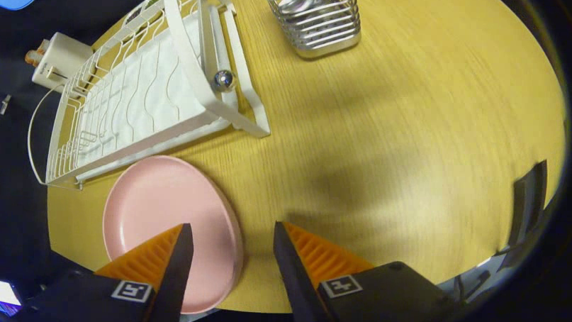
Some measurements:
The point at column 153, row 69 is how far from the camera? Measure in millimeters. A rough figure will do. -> 278 millimetres
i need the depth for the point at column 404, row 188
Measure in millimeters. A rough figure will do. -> 163 millimetres
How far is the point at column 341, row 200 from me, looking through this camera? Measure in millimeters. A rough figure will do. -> 178 millimetres
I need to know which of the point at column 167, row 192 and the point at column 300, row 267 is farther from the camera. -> The point at column 167, row 192
